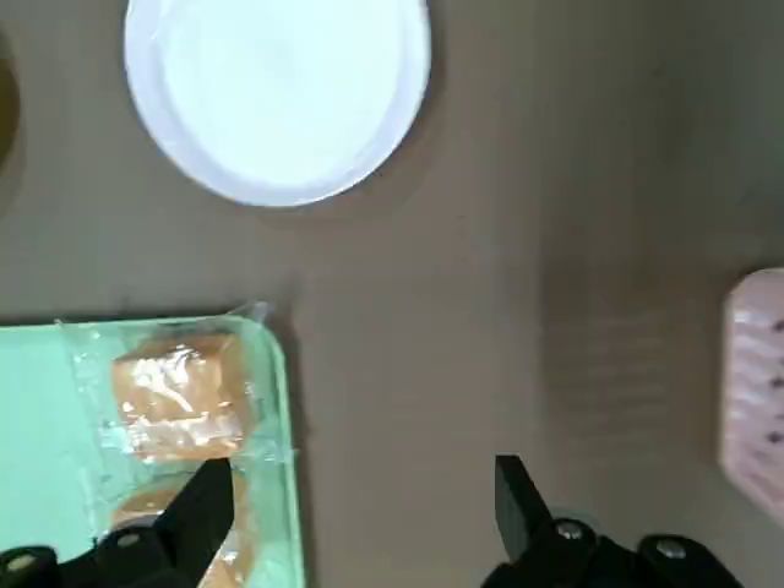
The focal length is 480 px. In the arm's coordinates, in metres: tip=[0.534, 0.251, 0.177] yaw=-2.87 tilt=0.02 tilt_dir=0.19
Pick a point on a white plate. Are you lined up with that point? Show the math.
White plate: pixel (276, 101)
Where the gripper would land: (386, 346)
Offset right in the image ≈ -0.069 m
Offset up in the image ≈ 0.162 m
Image right, in the arm's axes = (cos(yaw), sin(yaw)) = (cos(-2.87), sin(-2.87)) = (-0.963, -0.268)
Image up, in the arm's axes = (-sin(yaw), cos(yaw)) = (0.268, -0.963)
Move = offset right × image right + offset up × image up = -0.069 × (-0.963, -0.268) + 0.162 × (0.268, -0.963) = (0.110, -0.138) m
Target = tip + move = (0.534, 0.251) + (0.110, -0.138) = (0.644, 0.113) m
Distance to move = √(0.110² + (-0.138)²) = 0.176 m
Lined up (within 0.02 m)? 0.176 ≥ 0.02, so no
